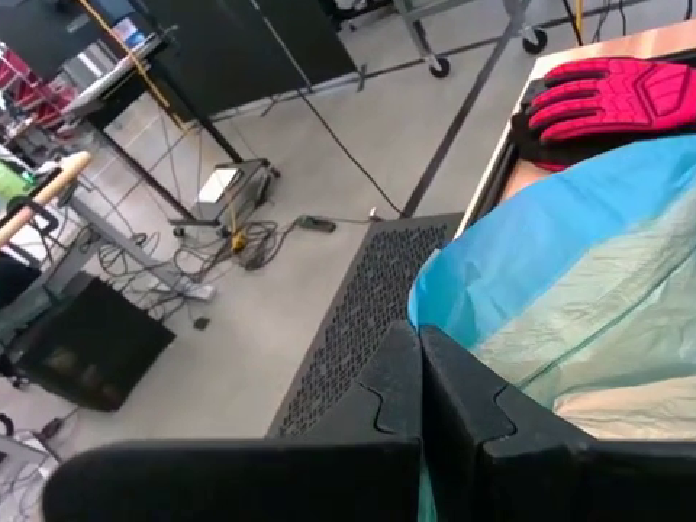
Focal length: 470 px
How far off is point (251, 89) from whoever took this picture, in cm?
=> Depth: 371.3 centimetres.
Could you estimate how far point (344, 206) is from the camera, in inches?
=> About 92.3 inches from the camera.
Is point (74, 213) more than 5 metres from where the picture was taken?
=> no
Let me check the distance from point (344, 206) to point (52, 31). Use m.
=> Around 1.538 metres.
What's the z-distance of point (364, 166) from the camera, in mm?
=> Somewhere near 2497 millimetres.
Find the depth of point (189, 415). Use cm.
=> About 194.0 centimetres.
